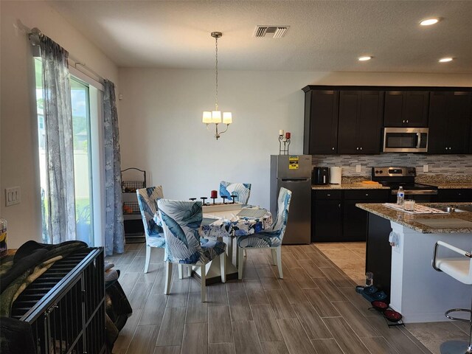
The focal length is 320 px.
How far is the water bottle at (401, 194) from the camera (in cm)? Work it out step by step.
Edge pixels: (400, 186), (400, 205)
True span ≈ 18.6 cm
Apparent span = 205 - 186 = 19 px
Distance = focal length * true span / apparent span = 320 * 18.6 / 19 = 313.3 cm
